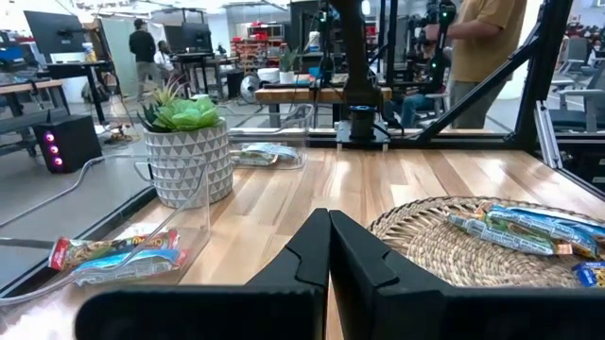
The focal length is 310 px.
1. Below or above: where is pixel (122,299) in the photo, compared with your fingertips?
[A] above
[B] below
B
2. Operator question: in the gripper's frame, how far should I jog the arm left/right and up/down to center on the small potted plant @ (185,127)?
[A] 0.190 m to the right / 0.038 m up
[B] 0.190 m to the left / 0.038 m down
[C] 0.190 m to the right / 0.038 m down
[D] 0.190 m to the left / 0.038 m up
B
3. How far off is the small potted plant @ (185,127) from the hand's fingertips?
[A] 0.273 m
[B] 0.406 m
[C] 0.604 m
B
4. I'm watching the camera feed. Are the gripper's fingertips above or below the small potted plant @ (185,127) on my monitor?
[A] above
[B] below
B
